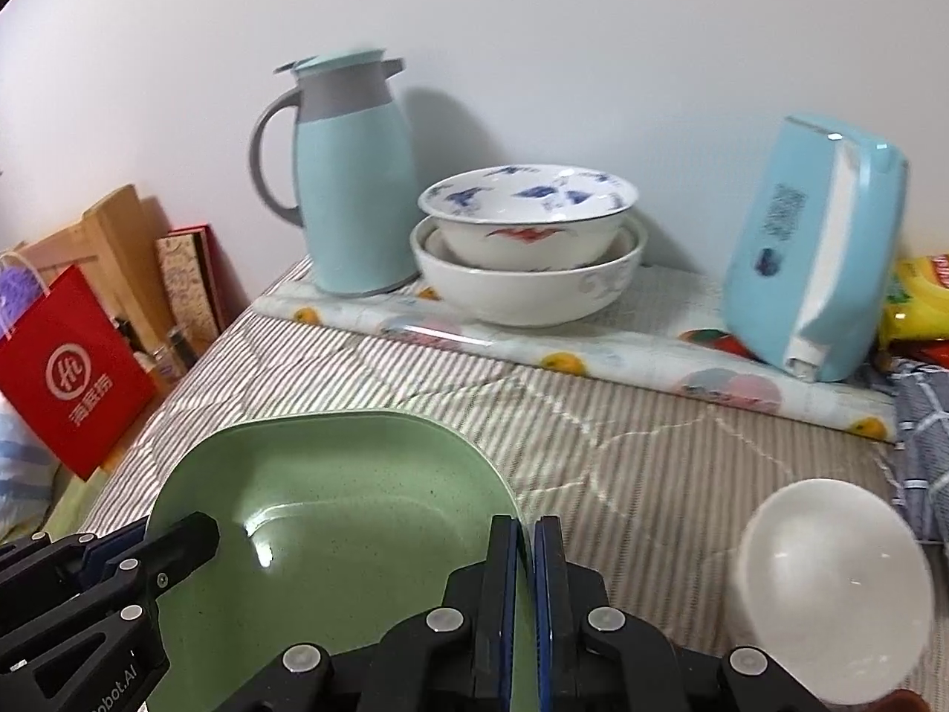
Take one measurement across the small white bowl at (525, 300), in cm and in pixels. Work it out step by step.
Real size ≈ 16.1 cm
Edge pixels: (422, 272), (633, 272)
Size in pixels = 633 - 422 = 211 px
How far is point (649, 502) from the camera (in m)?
0.27
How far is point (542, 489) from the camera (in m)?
0.28
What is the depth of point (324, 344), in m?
0.39
